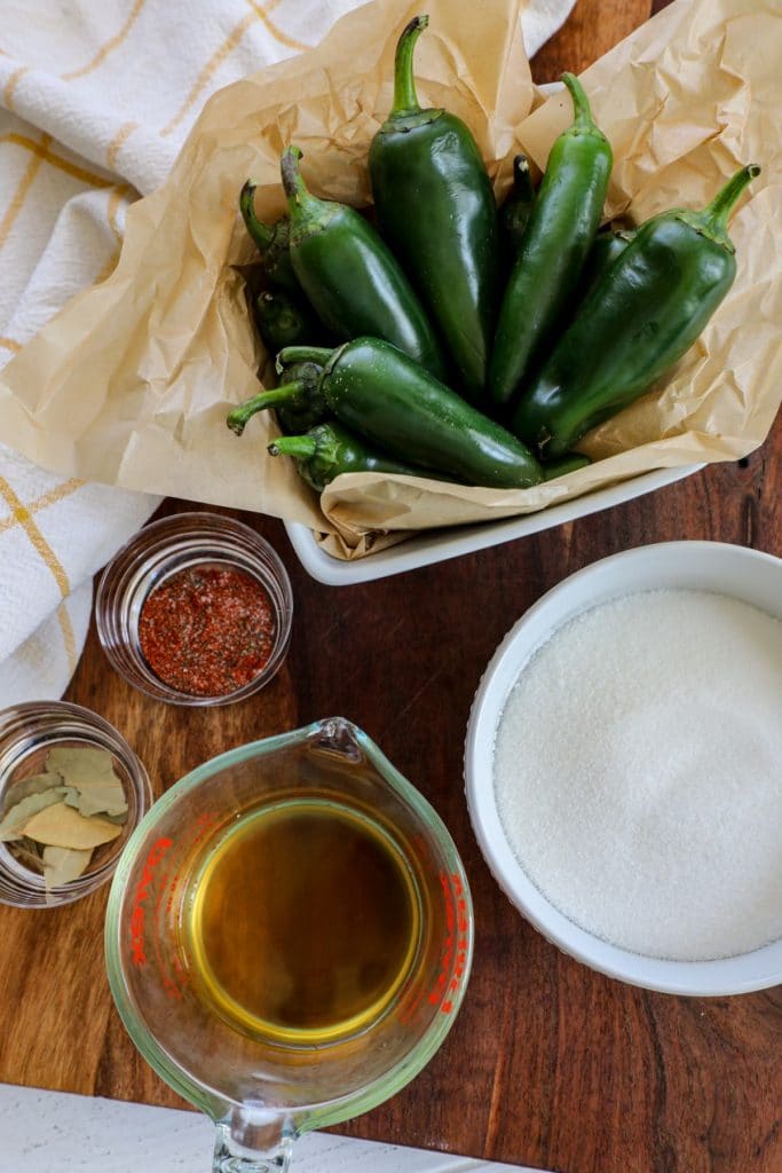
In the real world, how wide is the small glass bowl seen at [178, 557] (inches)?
That'd be about 2.6 inches.
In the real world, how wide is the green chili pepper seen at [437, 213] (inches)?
That'd be about 1.4 inches.
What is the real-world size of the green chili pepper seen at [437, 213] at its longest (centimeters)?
My estimate is 11.1 centimeters.
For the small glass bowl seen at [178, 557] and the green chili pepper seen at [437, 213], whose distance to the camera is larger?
That would be the small glass bowl.
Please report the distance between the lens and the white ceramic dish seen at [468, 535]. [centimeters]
I'd estimate 47.5 centimeters.
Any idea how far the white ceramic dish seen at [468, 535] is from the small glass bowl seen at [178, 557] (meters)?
Close to 0.127 meters.
